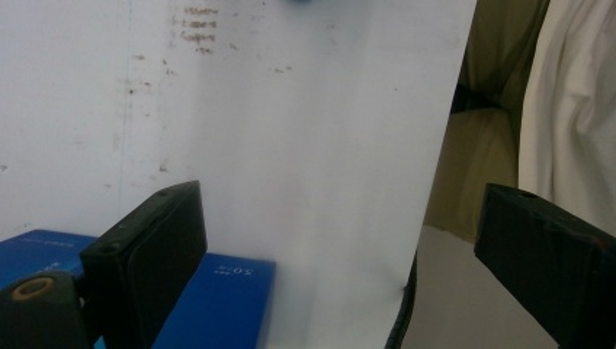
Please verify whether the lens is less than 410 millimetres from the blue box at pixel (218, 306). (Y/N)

Y.

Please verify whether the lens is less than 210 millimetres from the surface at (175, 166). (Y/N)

N.

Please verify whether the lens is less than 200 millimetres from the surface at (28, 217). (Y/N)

N.

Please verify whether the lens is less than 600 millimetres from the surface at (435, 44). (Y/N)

Y.

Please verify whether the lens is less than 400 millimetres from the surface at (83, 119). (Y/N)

Y.

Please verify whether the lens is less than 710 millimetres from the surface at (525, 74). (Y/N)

Y.

